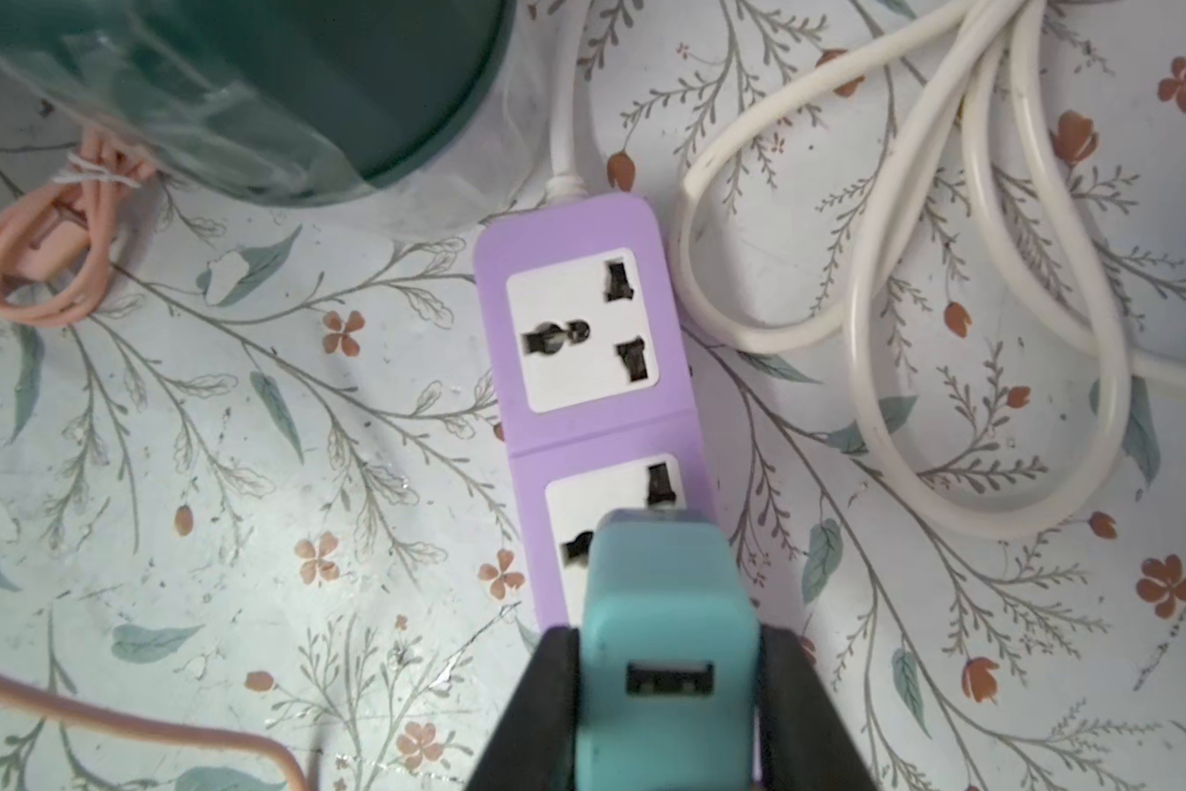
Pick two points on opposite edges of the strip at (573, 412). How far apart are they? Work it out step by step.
True size ≈ 4.9 cm
Edges: (502, 427), (693, 388)
Size in the image = √((693 − 502)² + (427 − 388)²) = 195 px
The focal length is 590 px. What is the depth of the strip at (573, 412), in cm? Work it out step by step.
Depth = focal length × true size ÷ size in the image = 590 × 4.9 ÷ 195 = 14.8 cm
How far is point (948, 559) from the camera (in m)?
0.174
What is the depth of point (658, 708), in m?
0.083
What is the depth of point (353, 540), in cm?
17.6
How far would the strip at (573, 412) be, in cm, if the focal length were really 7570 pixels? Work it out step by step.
Depth = focal length × true size ÷ size in the image = 7570 × 4.9 ÷ 195 = 190.2 cm
